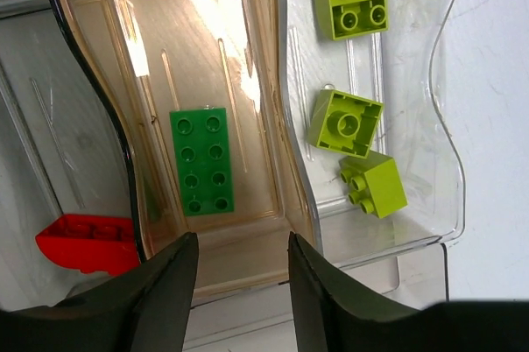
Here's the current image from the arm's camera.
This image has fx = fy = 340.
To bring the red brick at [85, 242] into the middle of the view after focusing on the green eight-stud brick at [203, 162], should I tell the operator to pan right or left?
Left
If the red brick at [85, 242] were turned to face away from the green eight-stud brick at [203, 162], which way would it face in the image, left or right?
Left
